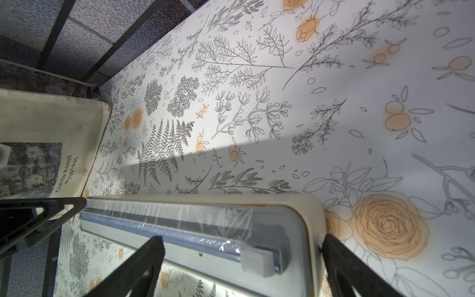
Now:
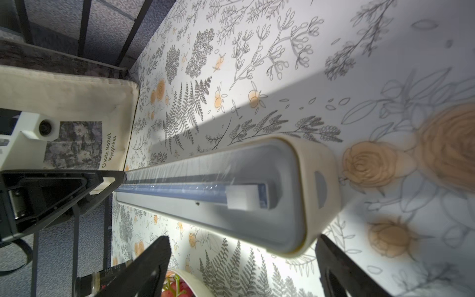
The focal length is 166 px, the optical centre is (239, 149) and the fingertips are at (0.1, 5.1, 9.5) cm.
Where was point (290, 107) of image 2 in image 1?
[264, 168]
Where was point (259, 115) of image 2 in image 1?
[238, 168]
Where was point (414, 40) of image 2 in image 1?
[349, 142]
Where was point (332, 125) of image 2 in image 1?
[296, 191]
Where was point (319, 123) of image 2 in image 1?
[287, 186]
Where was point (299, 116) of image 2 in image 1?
[271, 178]
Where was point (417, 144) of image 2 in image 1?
[352, 217]
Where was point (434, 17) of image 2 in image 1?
[362, 131]
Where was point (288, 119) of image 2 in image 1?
[263, 178]
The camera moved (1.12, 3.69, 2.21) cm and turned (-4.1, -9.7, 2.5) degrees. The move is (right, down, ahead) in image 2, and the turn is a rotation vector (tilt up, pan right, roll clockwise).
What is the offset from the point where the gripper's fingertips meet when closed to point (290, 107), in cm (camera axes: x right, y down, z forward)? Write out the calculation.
Same point in image 1: (264, 168)
Lens distortion: small, but non-square pixels can throw off triangulation
Estimated depth ≈ 13.8 cm
Right of the camera ≈ 4.2 cm
Down from the camera ≈ -3.3 cm
From the fingertips = (right, down, depth) − fingertips = (4.2, -3.3, 13.8) − (0.1, 5.1, 9.5) = (4.1, -8.4, 4.3) cm
Would closing now pinch that exact spot? no
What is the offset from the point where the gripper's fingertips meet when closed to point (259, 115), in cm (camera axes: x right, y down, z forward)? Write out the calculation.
Same point in image 1: (238, 168)
Lens distortion: small, but non-square pixels can throw off triangulation
Estimated depth ≈ 15.9 cm
Right of the camera ≈ 1.9 cm
Down from the camera ≈ -3.1 cm
From the fingertips = (right, down, depth) − fingertips = (1.9, -3.1, 15.9) − (0.1, 5.1, 9.5) = (1.8, -8.2, 6.4) cm
Would closing now pinch that exact spot? no
